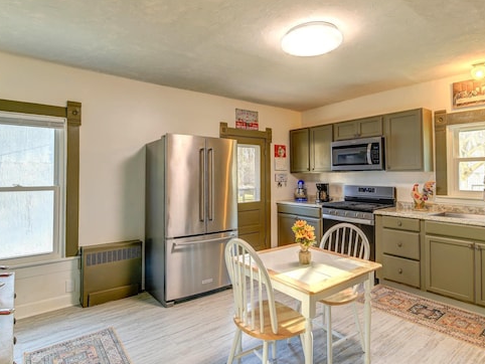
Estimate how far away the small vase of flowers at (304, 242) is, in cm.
205.1
